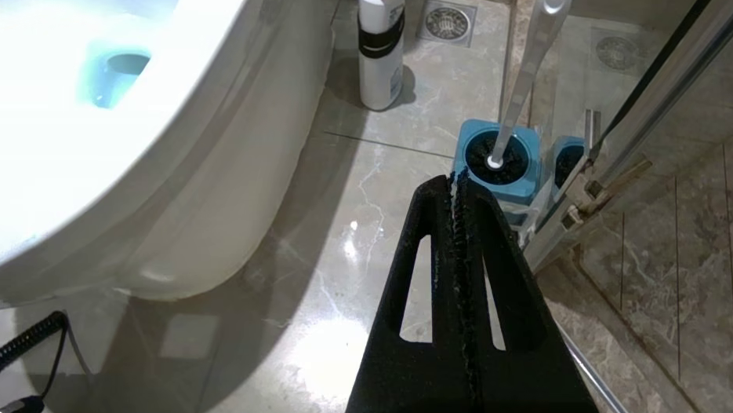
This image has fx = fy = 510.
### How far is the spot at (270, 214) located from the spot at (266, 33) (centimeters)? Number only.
31.9

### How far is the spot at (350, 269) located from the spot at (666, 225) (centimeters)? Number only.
49.2

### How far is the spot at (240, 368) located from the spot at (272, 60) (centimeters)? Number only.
40.5

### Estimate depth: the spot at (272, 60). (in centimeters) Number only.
64.0

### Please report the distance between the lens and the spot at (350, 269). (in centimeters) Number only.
73.9

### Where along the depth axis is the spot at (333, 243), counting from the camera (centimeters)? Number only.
75.6

